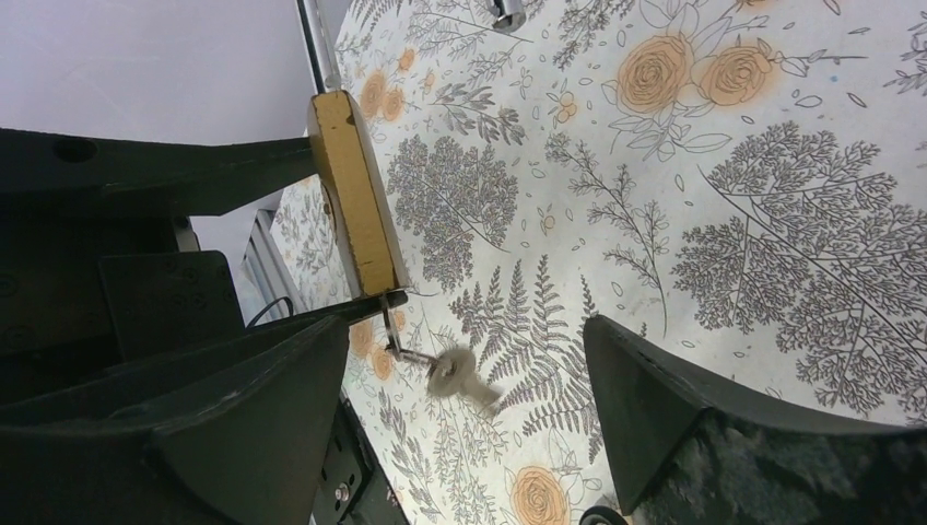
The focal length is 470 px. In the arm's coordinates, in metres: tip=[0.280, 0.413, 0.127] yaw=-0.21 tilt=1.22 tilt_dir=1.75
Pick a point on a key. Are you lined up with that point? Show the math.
Key: at (454, 375)
Where the gripper would land if lowered straight down: (646, 334)
Offset right in the picture ≈ -0.141 m
Offset up in the picture ≈ -0.024 m
Picture right, in the arm's axes = (cos(yaw), sin(yaw)) = (cos(-0.21), sin(-0.21)) = (0.978, -0.208)
Picture up, in the arm's axes = (-sin(yaw), cos(yaw)) = (0.208, 0.978)
Move = offset right × picture right + offset up × picture up = -0.141 × (0.978, -0.208) + (-0.024) × (0.208, 0.978) = (-0.143, 0.006) m
Goal = tip + move = (0.280, 0.413) + (-0.143, 0.006) = (0.137, 0.419) m
Distance to move = √((-0.143)² + 0.006²) = 0.143 m
Lined up (within 0.02 m)? 0.143 ≥ 0.02, so no
